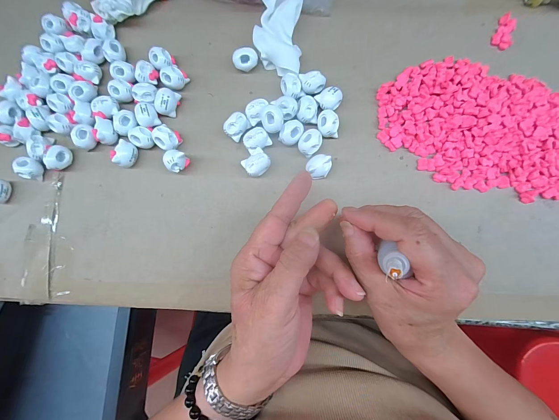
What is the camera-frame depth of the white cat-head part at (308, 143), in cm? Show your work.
Opposite edges: (319, 131), (301, 153)
Real size across the view ~ 2.8 cm
Size in the image = sqrt((319 - 301)**2 + (153 - 131)**2) = 28 px
Focal length ~ 260 px
Depth = focal length * real size / size in the image = 260 * 2.8 / 28 = 26.0 cm
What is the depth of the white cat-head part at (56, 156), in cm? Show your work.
Opposite edges: (42, 157), (73, 157)
Real size across the view ~ 3.2 cm
Size in the image = 73 - 42 = 31 px
Depth = focal length * real size / size in the image = 260 * 3.2 / 31 = 26.8 cm
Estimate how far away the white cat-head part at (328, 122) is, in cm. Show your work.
Opposite edges: (328, 109), (328, 137)
Real size across the view ~ 2.8 cm
Size in the image = 137 - 109 = 28 px
Depth = focal length * real size / size in the image = 260 * 2.8 / 28 = 26.0 cm
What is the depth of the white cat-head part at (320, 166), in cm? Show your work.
Opposite edges: (305, 166), (332, 166)
Real size across the view ~ 2.6 cm
Size in the image = 332 - 305 = 27 px
Depth = focal length * real size / size in the image = 260 * 2.6 / 27 = 25.0 cm
